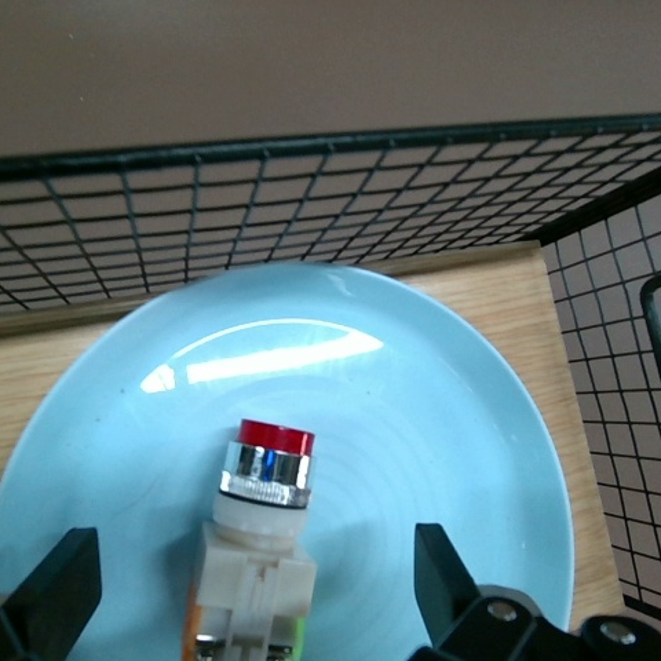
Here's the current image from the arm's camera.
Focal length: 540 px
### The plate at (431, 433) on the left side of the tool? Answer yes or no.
No

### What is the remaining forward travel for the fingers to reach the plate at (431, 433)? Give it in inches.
1.3 inches

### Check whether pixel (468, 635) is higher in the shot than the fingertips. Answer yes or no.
No

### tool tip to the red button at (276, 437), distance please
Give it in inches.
1.4 inches

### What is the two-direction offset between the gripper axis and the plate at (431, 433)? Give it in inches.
Right 2.4 inches, up 0.9 inches

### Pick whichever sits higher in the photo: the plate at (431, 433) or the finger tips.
The plate at (431, 433)

